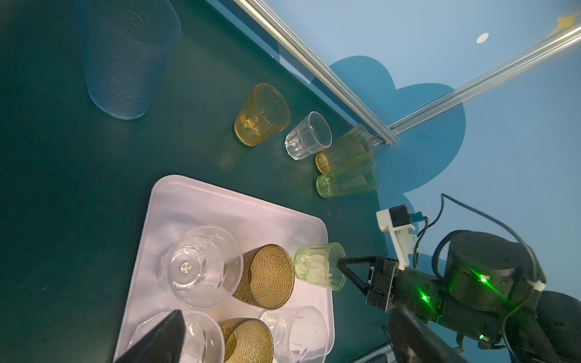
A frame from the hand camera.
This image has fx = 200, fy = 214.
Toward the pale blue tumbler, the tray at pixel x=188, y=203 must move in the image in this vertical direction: up.
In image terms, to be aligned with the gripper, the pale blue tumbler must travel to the right.
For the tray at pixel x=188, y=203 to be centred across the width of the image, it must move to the right.
